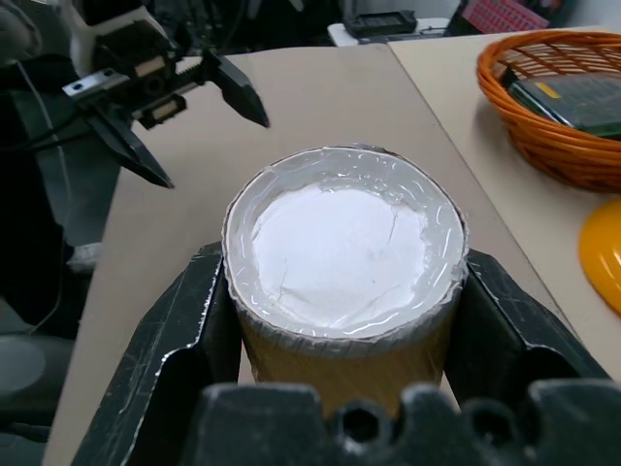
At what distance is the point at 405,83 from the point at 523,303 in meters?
0.56

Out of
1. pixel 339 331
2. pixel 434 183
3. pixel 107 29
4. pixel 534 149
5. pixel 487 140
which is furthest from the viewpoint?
pixel 487 140

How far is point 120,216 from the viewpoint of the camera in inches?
15.10

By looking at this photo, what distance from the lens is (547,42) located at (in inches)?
19.06

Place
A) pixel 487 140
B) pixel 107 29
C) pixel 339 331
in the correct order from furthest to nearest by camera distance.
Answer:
pixel 487 140, pixel 107 29, pixel 339 331

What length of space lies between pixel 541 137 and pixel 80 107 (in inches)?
15.05

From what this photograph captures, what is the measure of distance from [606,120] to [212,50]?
401 mm

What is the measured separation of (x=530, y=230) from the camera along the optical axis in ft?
1.21

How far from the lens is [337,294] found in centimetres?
7.3

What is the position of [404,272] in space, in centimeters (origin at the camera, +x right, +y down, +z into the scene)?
(1.9, 0.8, 7.5)

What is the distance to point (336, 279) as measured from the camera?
2.97 inches

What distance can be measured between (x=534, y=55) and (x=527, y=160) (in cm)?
17.3

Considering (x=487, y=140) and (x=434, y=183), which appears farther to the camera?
(x=487, y=140)

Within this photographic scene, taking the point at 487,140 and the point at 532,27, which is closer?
the point at 487,140

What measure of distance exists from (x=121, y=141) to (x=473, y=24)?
1038 millimetres

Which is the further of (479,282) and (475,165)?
(475,165)

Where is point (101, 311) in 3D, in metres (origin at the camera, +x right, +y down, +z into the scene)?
(-0.168, 0.067, 0.314)

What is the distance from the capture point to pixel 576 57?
19.37 inches

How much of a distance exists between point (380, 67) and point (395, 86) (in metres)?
0.06

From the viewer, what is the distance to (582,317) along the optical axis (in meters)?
0.31

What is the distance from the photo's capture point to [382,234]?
0.08m

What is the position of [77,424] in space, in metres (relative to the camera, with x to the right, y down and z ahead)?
(-0.156, 0.133, 0.259)

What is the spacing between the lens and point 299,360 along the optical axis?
69 mm
